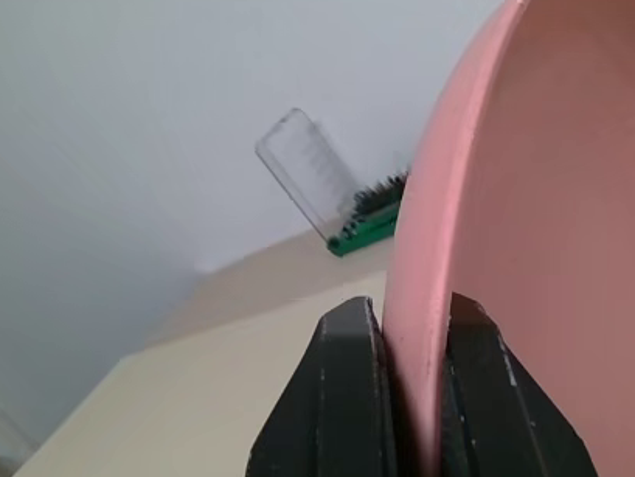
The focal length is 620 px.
**Question:** What's the camera's distance to the surface at (95, 58)?
**Answer:** 83.3 cm.

**Question:** Estimate the camera's range to the surface at (173, 179).
**Answer:** 88.7 cm.

**Question:** Estimate depth: the surface at (533, 417).
**Answer:** 6.4 cm.

**Question:** please estimate depth for the surface at (460, 80)
**Answer:** 9.3 cm.

**Question:** How far is the surface at (107, 128) located from the surface at (173, 179)?
**Answer:** 11.5 cm.

**Question:** What depth does the camera see the surface at (107, 128) at?
**Answer:** 88.3 cm.

**Question:** How far is the surface at (371, 168) from where the picture was taken?
**Answer:** 76.4 cm.

**Question:** Tell me how far it is between the surface at (533, 417) and the surface at (371, 168).
**Answer:** 70.9 cm.

